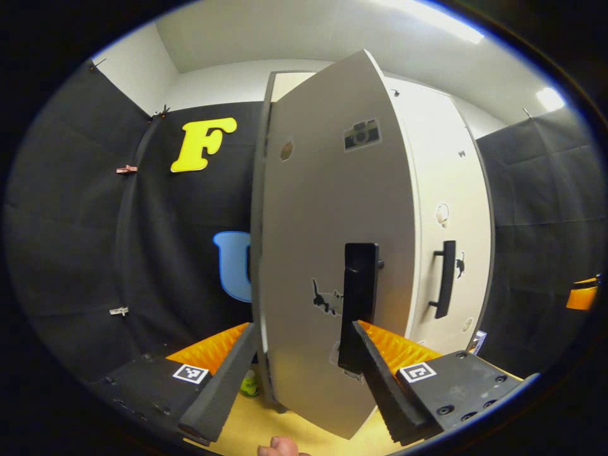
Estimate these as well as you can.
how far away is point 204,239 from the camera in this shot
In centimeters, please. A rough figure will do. 74 cm.
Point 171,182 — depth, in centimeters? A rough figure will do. 74 cm.
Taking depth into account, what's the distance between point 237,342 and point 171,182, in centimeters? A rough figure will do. 90 cm.
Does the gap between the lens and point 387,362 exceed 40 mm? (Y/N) Y.
